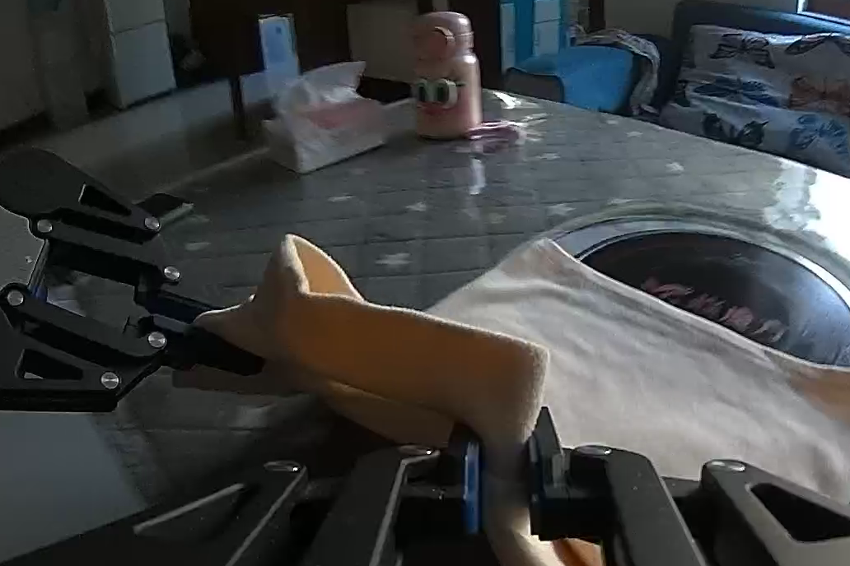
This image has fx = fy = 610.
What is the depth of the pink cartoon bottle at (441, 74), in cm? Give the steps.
Physical size ≈ 7.7 cm
Endpoints: (415, 76), (479, 73)
Size in the image = √((479 − 415)² + (76 − 73)²) = 64 px
Depth = focal length × physical size / size in the image = 610 × 7.7 / 64 = 73.4 cm
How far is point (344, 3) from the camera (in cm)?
309.3
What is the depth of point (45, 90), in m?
3.628
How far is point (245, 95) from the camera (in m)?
3.778
